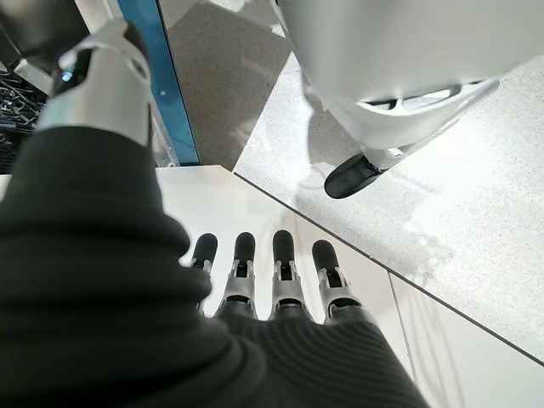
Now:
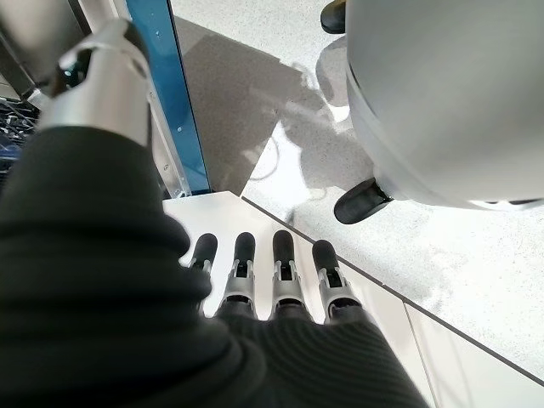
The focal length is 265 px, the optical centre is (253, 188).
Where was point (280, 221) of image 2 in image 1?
[271, 196]
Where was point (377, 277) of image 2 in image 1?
[365, 250]
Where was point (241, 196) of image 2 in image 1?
[233, 172]
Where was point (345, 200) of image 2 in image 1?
[336, 174]
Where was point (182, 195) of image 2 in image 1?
[170, 166]
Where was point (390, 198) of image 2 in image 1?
[379, 171]
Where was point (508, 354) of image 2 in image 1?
[491, 325]
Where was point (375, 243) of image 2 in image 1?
[364, 217]
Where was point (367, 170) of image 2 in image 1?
[359, 144]
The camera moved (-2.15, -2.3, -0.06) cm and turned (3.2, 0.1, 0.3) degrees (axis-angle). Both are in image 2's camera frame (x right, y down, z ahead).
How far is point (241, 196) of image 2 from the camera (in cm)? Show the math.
In image 1: (233, 172)
Lens distortion: small
Corrected for the turn = (233, 172) rotated by (-3.2, -0.1, -0.3) degrees = (233, 187)
Parallax in y = 187 - 196 = -9 px, too small to triangulate
Estimated depth ~ 66.5 cm
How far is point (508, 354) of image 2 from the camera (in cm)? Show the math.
In image 1: (491, 325)
Lens distortion: too large to triangulate
Estimated depth ~ 50.6 cm
